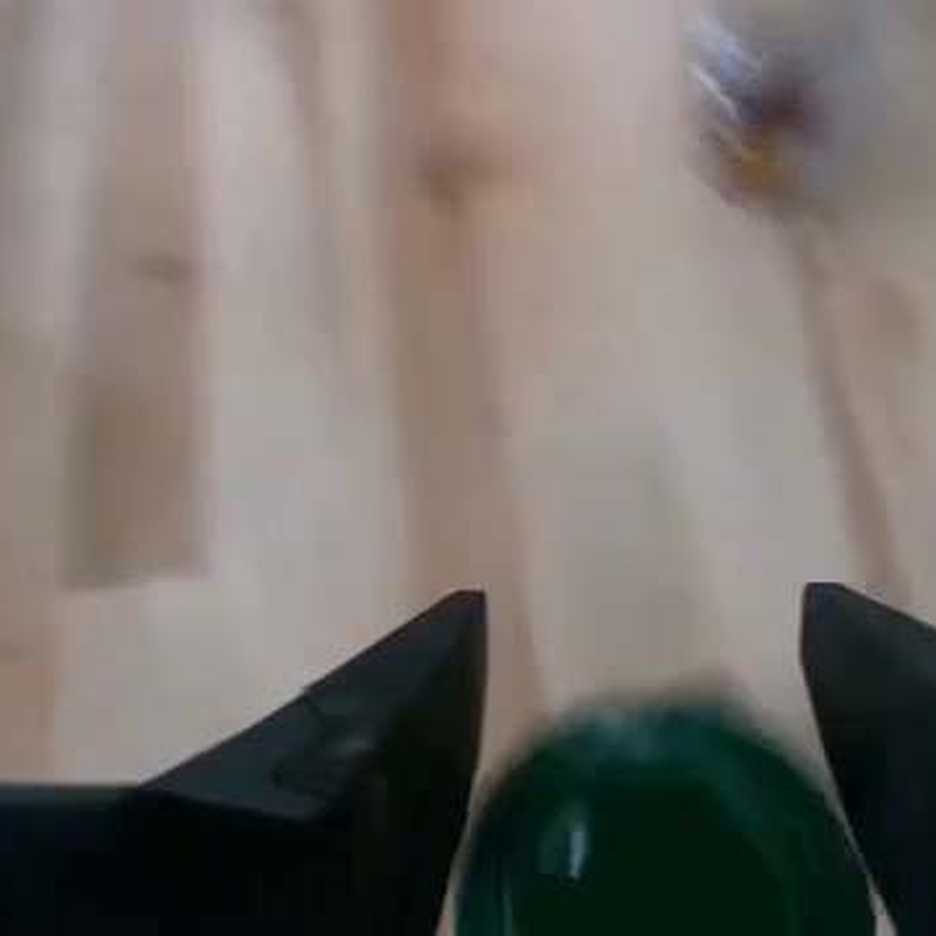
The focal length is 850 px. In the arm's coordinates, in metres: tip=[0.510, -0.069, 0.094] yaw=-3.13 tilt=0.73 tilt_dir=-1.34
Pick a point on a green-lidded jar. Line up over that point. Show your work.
Green-lidded jar: at (653, 830)
Where the gripper would land: (680, 696)
Offset right in the image ~ 0.001 m
Offset up in the image ~ -0.026 m
Image right, in the arm's axes = (cos(yaw), sin(yaw)) = (cos(-3.13), sin(-3.13)) = (-1.000, -0.012)
Image up, in the arm's axes = (-sin(yaw), cos(yaw)) = (0.012, -1.000)
Move = offset right * image right + offset up * image up = 0.001 * (-1.000, -0.012) + (-0.026) * (0.012, -1.000) = (-0.001, 0.026) m
Goal = tip + move = (0.510, -0.069) + (-0.001, 0.026) = (0.509, -0.043) m
Length of the move = sqrt((-0.001)**2 + 0.026**2) = 0.026 m
Already lined up (within 0.02 m)? 0.026 >= 0.02, so no
